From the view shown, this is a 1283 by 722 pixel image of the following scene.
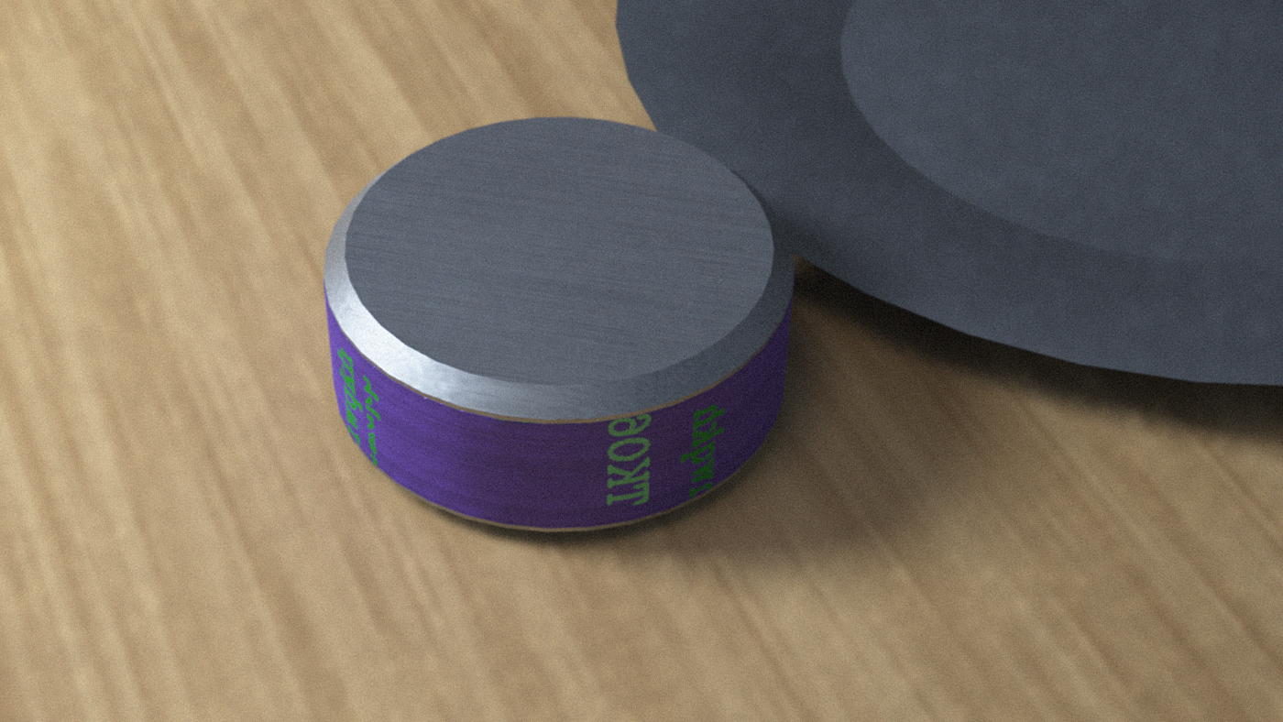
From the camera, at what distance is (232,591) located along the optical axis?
36.8 cm

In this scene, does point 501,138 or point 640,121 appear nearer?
point 501,138

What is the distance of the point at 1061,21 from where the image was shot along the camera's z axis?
0.501m

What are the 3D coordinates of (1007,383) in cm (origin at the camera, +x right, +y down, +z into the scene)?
(7.0, 0.4, 41.2)

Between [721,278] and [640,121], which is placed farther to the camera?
[640,121]

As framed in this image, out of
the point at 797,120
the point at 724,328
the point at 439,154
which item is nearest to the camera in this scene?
the point at 724,328

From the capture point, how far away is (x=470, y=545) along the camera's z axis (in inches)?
14.86

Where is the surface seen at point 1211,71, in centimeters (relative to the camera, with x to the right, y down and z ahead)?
(12.9, -6.6, 48.6)

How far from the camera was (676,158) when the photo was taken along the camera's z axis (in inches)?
15.96

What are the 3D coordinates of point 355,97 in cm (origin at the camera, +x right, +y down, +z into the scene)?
(-6.4, -5.9, 47.8)

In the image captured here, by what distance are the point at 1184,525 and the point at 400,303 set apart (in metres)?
0.145

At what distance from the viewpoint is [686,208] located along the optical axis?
0.394 metres

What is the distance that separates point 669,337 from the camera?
36.7 centimetres

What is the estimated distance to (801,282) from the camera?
0.434 m

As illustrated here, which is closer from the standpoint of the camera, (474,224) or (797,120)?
(474,224)

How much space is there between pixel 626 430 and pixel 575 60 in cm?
15.4

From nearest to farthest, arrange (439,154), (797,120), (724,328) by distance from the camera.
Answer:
(724,328), (439,154), (797,120)

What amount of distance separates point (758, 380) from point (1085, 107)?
13.8cm

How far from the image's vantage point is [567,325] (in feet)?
1.209

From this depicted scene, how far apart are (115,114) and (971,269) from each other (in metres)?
0.191

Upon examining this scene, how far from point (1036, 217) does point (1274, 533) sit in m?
0.091

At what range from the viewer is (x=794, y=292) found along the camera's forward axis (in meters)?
0.431

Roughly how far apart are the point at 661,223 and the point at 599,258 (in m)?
0.015
